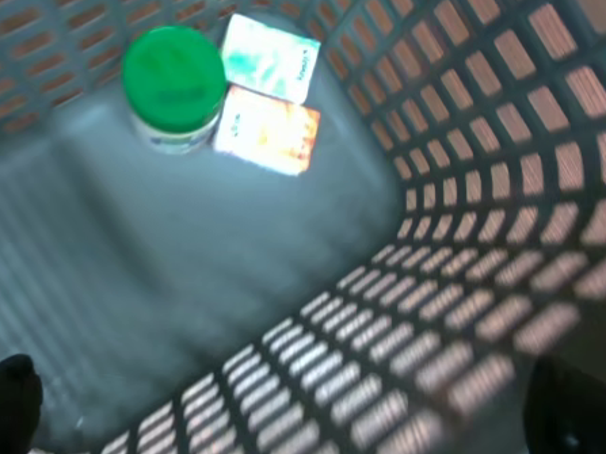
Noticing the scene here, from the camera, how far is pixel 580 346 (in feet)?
0.55

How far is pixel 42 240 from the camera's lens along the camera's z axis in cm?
31.7

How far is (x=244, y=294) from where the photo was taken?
0.36 metres

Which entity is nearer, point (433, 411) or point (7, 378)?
point (7, 378)

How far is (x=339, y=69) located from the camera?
1.214 feet

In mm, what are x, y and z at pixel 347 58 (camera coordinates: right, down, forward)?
(34, -134, 355)

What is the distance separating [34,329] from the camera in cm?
31.2

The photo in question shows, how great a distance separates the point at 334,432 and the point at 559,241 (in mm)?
146

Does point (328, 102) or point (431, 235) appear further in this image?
point (328, 102)

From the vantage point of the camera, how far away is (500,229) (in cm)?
27.5

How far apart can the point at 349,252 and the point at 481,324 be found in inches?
7.02

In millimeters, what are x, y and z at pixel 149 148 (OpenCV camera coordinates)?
(-124, -63, 344)

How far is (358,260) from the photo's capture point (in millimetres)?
379

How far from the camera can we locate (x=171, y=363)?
33.6 cm

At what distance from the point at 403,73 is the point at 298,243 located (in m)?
0.15

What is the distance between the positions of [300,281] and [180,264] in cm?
9.9

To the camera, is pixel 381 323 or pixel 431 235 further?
pixel 431 235

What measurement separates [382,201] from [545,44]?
7.26 inches

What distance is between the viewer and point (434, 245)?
319 mm

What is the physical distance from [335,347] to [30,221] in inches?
9.61

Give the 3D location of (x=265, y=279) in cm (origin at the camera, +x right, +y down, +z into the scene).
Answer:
(-3.2, 4.3, 36.1)

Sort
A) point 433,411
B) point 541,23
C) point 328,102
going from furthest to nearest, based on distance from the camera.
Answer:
point 328,102 → point 541,23 → point 433,411

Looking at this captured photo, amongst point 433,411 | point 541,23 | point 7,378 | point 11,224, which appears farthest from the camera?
point 11,224
